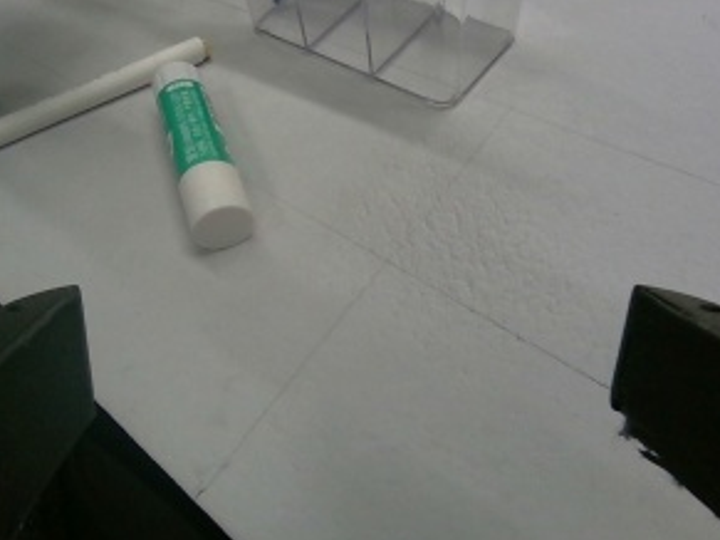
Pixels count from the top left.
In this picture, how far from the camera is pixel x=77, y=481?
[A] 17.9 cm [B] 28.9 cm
[A]
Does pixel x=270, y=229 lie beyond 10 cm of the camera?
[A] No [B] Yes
[B]
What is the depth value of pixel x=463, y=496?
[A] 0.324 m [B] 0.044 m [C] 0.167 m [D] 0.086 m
[C]
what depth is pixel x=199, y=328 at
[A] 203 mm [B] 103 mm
[A]
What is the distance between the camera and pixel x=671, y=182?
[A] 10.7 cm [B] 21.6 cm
[B]
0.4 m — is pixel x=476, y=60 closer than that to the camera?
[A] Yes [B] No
[A]
